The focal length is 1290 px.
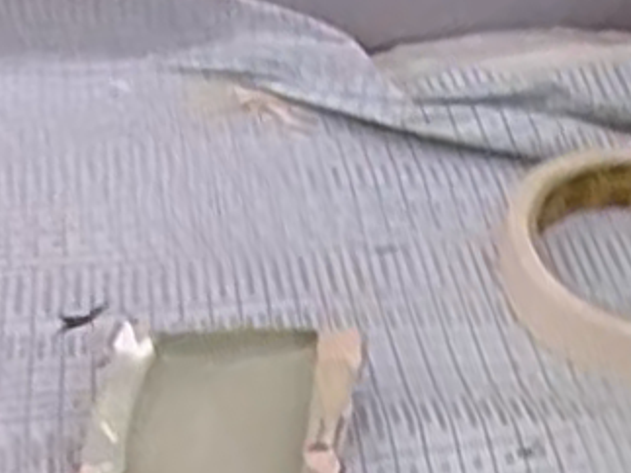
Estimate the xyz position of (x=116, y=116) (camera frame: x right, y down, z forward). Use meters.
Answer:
(-0.067, -0.041, 0.442)

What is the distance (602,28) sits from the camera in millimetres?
463

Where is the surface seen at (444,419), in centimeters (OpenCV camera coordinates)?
(3.3, 4.7, 32.9)

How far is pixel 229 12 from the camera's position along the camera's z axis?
44.5 centimetres

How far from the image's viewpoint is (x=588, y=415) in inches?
13.13

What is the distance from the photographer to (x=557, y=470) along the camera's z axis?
1.044 ft

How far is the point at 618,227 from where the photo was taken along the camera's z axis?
406 mm

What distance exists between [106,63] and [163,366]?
6.20 inches

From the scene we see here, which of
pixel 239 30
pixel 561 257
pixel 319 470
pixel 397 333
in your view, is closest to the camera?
pixel 319 470

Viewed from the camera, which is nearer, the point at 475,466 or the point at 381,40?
the point at 475,466

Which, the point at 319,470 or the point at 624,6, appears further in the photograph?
the point at 624,6

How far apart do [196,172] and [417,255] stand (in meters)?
0.079

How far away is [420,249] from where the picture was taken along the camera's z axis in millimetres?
394

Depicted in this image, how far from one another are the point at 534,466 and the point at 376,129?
15.2cm

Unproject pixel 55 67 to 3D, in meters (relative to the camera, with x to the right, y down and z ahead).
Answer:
(-0.088, -0.058, 0.448)

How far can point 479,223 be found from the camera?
1.338ft

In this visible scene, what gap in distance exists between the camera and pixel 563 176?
39.3cm

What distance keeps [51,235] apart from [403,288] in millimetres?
107

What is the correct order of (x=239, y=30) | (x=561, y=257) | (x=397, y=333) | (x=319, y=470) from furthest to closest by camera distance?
1. (x=239, y=30)
2. (x=561, y=257)
3. (x=397, y=333)
4. (x=319, y=470)

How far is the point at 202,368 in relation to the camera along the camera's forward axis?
1.080 ft

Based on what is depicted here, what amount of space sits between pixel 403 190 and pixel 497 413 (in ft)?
0.338

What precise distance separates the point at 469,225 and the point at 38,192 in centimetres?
13.6
